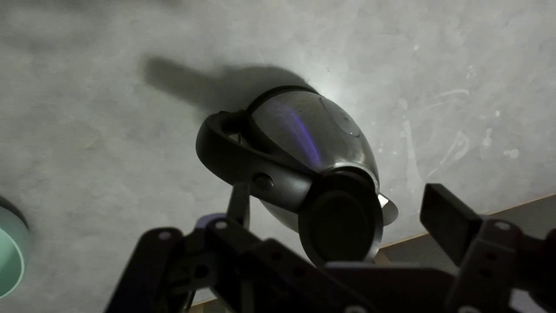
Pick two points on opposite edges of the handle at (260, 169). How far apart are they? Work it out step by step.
True size ≈ 11.7 cm
Endpoints: (204, 121), (300, 204)
Size in the image = √((300 - 204)² + (204 - 121)²) = 127 px
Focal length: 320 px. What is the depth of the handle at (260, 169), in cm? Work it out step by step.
Depth = focal length × true size / size in the image = 320 × 11.7 / 127 = 29.5 cm
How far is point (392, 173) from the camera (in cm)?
56.7
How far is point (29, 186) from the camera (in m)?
0.46
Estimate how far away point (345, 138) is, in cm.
31.9
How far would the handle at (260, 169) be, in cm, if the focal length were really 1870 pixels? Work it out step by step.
Depth = focal length × true size / size in the image = 1870 × 11.7 / 127 = 172.3 cm
